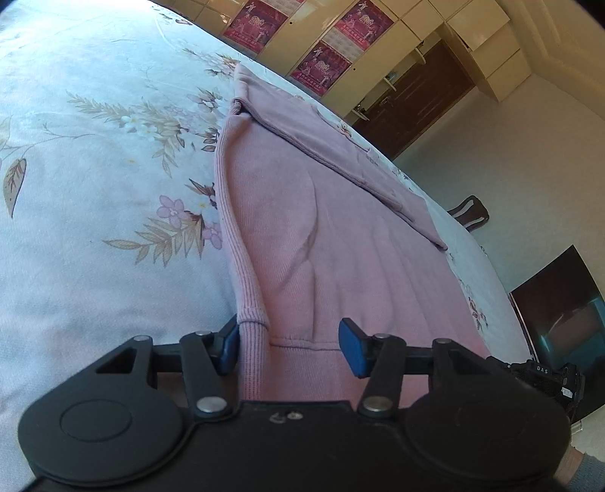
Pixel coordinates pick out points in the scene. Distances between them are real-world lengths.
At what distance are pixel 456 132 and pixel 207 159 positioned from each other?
149.05 inches

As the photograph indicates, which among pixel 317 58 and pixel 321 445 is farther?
pixel 317 58

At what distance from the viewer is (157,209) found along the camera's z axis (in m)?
0.156

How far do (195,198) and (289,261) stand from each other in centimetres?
8.2

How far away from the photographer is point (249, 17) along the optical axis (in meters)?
1.783

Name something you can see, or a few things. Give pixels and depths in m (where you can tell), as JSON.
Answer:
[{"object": "dark screen", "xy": [559, 310]}, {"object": "floral bed sheet", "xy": [94, 189], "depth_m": 0.131}, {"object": "dark door", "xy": [416, 94], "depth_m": 2.892}, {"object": "pink ribbed sweater", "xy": [340, 234], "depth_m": 0.289}]

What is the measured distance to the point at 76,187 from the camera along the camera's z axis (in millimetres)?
123

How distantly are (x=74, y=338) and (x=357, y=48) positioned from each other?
2924mm

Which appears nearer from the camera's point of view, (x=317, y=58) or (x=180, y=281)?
(x=180, y=281)

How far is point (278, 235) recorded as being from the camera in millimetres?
220

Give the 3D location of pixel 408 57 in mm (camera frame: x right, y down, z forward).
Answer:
(1277, -2277, 2437)

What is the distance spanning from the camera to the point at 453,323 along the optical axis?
14.55 inches

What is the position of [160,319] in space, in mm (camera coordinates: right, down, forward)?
(-65, 30, 122)

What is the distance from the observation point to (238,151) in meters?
0.259

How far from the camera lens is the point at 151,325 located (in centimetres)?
11.7

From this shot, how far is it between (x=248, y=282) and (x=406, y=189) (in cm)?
59.6

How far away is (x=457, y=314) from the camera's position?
40.4cm

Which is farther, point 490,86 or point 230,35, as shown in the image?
point 490,86
